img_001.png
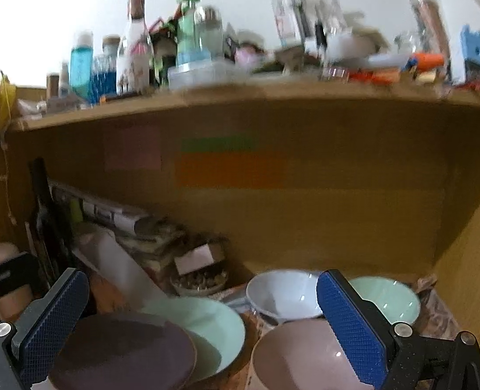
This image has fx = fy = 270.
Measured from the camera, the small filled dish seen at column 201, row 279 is 45.2 centimeters away.
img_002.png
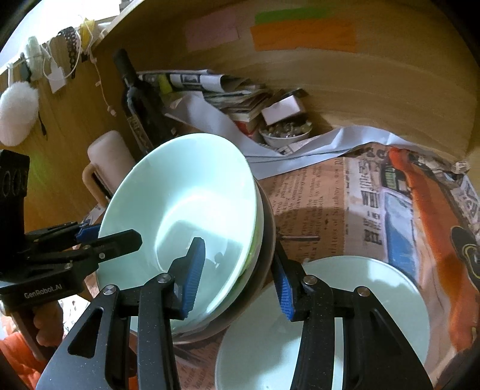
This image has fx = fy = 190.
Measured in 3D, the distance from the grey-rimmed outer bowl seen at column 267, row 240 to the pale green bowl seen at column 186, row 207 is 9.2 centimeters.
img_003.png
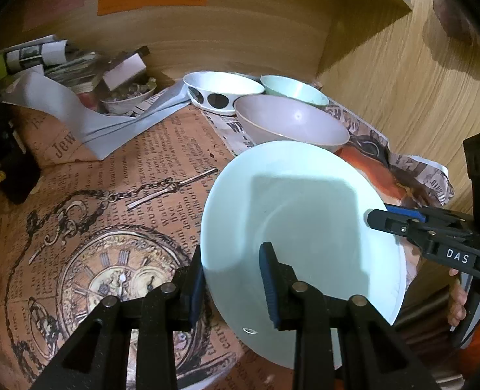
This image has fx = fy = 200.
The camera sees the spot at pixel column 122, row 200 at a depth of 17.6 centimeters.
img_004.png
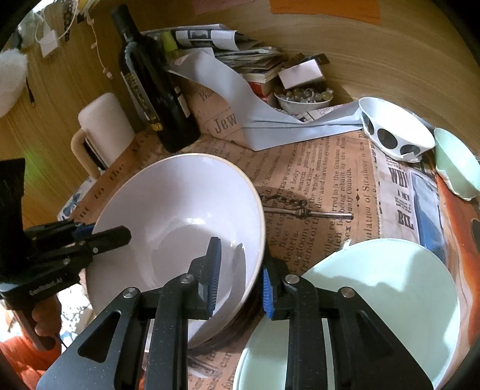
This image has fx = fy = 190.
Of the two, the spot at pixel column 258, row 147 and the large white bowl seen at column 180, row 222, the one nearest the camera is the large white bowl seen at column 180, row 222.
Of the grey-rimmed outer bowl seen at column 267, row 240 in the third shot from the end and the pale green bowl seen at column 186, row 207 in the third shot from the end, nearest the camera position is the grey-rimmed outer bowl.
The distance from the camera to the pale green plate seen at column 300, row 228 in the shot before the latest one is 14.7 centimeters.
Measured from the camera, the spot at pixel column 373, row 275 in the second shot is 12.4 centimeters away.
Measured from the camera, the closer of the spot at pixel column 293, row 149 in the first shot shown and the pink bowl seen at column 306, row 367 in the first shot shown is the pink bowl seen at column 306, row 367 in the first shot shown.
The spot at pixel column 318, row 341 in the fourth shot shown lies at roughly 4.3 centimeters from the camera.
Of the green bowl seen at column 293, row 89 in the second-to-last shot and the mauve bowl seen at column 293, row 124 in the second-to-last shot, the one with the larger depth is the green bowl.
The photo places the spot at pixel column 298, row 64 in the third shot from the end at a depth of 27.7 centimeters.
